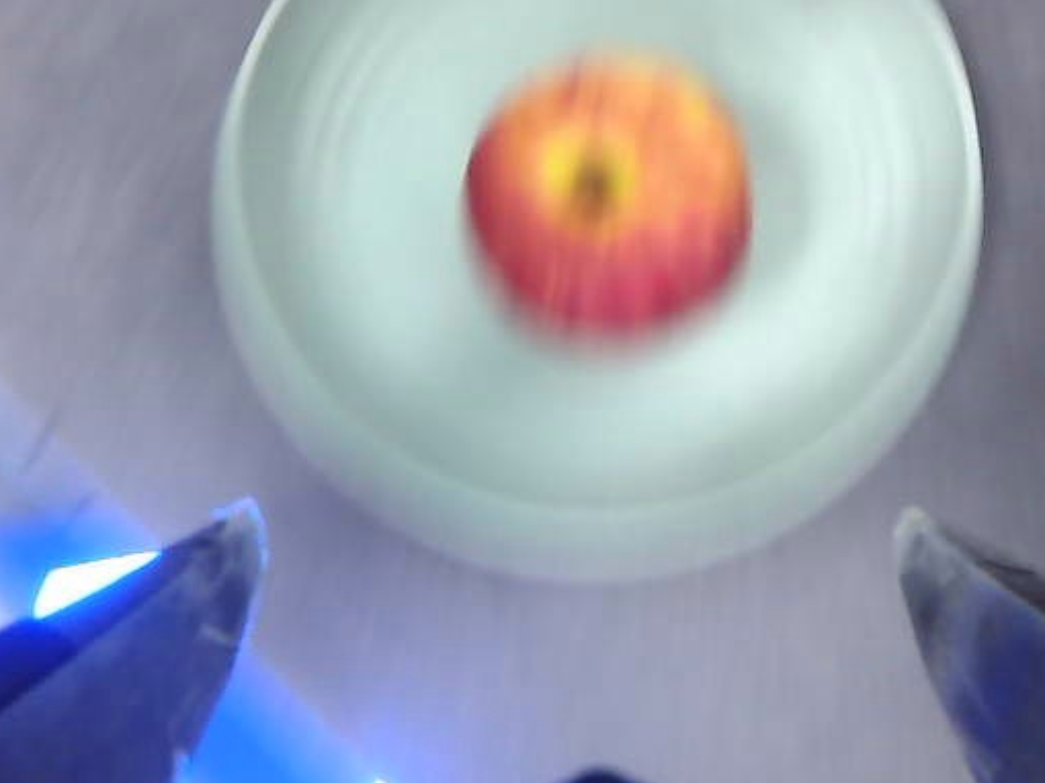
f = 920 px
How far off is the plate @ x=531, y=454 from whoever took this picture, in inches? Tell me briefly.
10.6 in from the camera.
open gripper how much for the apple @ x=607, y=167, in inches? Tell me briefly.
Somewhere near 2.5 in.
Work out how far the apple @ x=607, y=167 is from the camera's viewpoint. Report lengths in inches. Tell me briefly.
Estimated at 7.8 in.
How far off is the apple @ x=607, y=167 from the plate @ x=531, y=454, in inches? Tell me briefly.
approx 4.0 in
